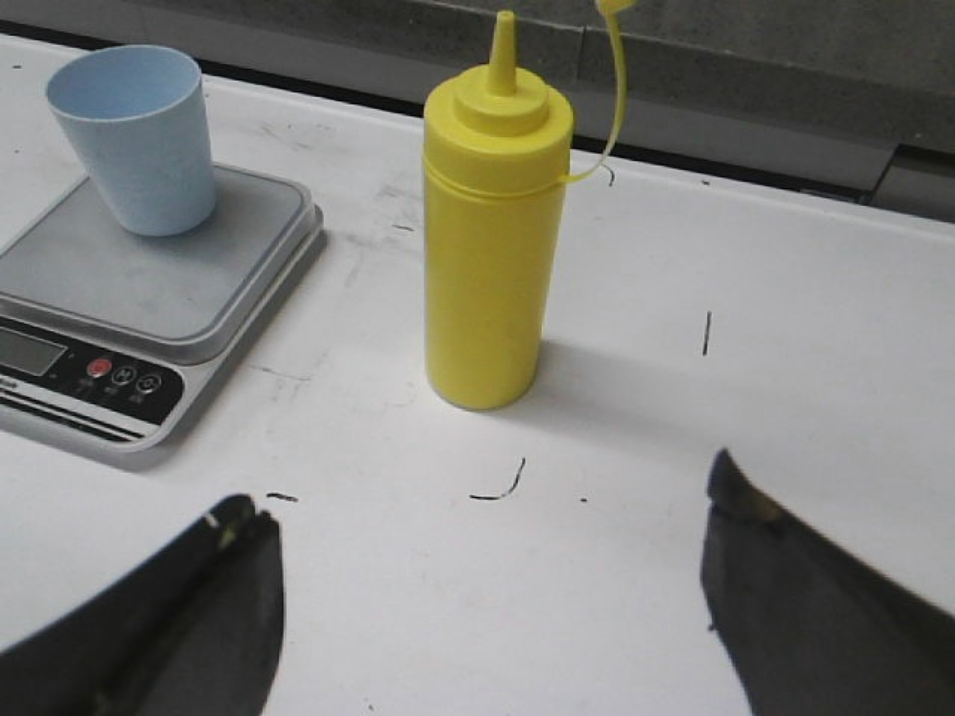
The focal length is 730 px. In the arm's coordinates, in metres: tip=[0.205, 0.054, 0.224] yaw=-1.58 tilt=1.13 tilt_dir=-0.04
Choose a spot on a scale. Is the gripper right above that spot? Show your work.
Scale: pixel (124, 327)
Where the gripper would land: below the picture
Gap right in the picture ≈ -0.178 m
Gap up in the picture ≈ 0.213 m
Picture right, in the arm's axes = (cos(yaw), sin(yaw)) = (cos(-1.58), sin(-1.58)) = (-0.009, -1.000)
Picture up, in the arm's axes = (-sin(yaw), cos(yaw)) = (1.000, -0.009)
Move = gap right * picture right + gap up * picture up = -0.178 * (-0.009, -1.000) + 0.213 * (1.000, -0.009) = (0.215, 0.176) m
Goal = tip + move = (0.205, 0.054) + (0.215, 0.176) = (0.420, 0.230) m
Distance to move = sqrt(0.215^2 + 0.176^2) = 0.278 m
Lined up (within 0.02 m)? 0.278 >= 0.02, so no
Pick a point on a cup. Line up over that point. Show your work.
Cup: pixel (127, 105)
Where the gripper would land: below the picture
Gap right in the picture ≈ -0.190 m
Gap up in the picture ≈ 0.323 m
Picture right, in the arm's axes = (cos(yaw), sin(yaw)) = (cos(-1.58), sin(-1.58)) = (-0.009, -1.000)
Picture up, in the arm's axes = (-sin(yaw), cos(yaw)) = (1.000, -0.009)
Move = gap right * picture right + gap up * picture up = -0.190 * (-0.009, -1.000) + 0.323 * (1.000, -0.009) = (0.325, 0.187) m
Goal = tip + move = (0.205, 0.054) + (0.325, 0.187) = (0.530, 0.241) m
Distance to move = sqrt(0.325^2 + 0.187^2) = 0.375 m
Lined up already (within 0.02 m)? 0.375 >= 0.02, so no
